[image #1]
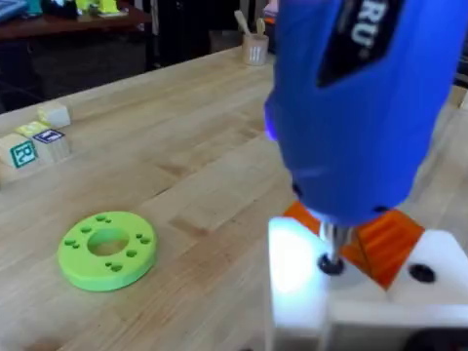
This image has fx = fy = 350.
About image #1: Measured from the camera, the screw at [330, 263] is 5.3in away.
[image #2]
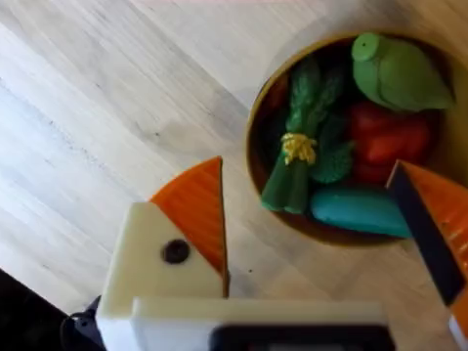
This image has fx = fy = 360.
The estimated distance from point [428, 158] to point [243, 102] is 6.0in.
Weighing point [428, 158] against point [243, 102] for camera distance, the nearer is point [428, 158].
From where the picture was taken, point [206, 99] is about 12.6in away.
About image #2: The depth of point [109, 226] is 14.8in.
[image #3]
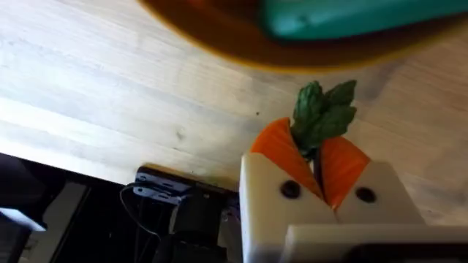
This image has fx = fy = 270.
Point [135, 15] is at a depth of 8.1in.
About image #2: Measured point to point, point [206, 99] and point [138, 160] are 3.6in apart.
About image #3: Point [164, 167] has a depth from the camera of 13.5in.
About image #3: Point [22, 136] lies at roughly 13.0in from the camera.
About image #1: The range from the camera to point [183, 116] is 24.2in.
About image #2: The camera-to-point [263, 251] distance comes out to 14.2in.
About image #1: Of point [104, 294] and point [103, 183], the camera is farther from point [103, 183].
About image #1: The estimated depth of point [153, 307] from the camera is 12.7in.
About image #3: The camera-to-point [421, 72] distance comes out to 8.3in.
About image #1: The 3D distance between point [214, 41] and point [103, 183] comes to 81.1in.
